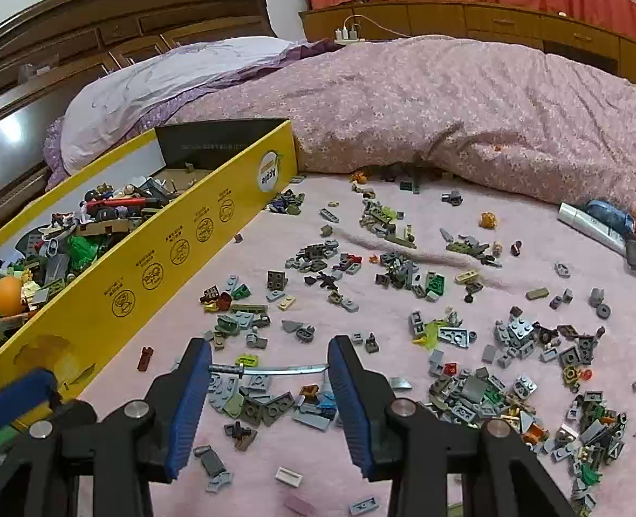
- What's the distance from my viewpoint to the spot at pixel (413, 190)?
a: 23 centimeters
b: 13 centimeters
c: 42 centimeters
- c
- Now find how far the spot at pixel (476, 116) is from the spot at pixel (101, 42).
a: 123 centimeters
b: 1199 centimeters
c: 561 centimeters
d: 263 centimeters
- a
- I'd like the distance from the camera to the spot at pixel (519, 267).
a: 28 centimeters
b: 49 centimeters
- a
